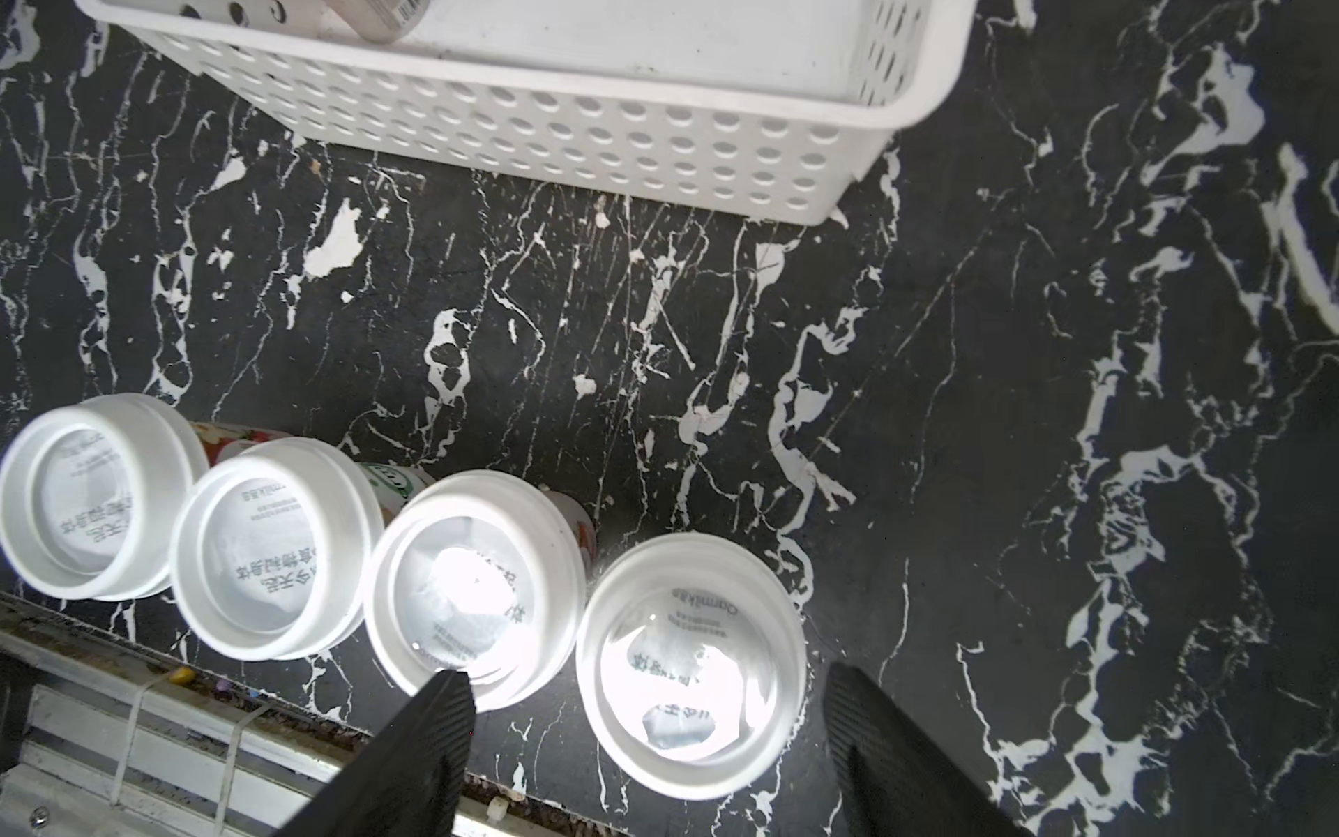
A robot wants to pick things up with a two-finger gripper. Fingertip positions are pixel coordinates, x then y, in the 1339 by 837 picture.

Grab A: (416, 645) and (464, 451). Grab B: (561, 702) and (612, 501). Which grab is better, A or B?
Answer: B

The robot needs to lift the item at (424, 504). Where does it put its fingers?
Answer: [[574, 703], [622, 498]]

